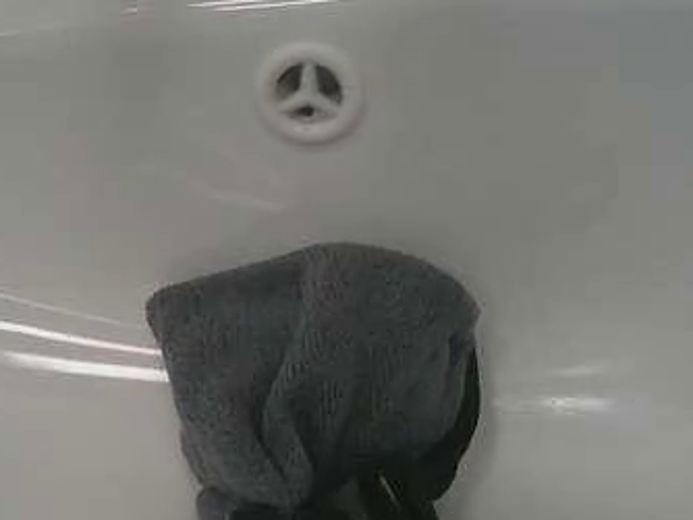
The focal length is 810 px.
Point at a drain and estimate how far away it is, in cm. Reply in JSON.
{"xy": [310, 94], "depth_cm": 21.2}
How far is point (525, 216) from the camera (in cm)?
21.2
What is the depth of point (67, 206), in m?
0.25
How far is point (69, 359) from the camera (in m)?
0.27
